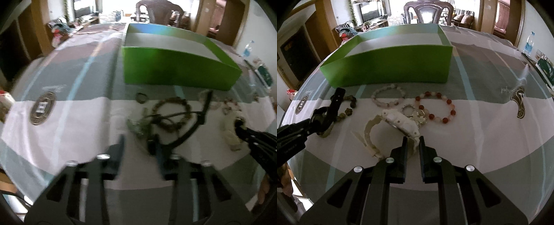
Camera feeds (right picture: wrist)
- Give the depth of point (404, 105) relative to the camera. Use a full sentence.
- The depth of point (404, 105) is 0.164 m.
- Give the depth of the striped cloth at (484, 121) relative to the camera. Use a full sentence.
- The depth of the striped cloth at (484, 121) is 0.138 m.
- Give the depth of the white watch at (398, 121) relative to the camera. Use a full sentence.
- The depth of the white watch at (398, 121) is 0.112 m.
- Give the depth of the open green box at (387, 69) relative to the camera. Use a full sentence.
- The depth of the open green box at (387, 69) is 0.166 m.
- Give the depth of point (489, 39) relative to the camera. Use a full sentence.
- The depth of point (489, 39) is 0.375 m.
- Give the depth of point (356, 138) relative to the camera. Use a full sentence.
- The depth of point (356, 138) is 0.140 m.
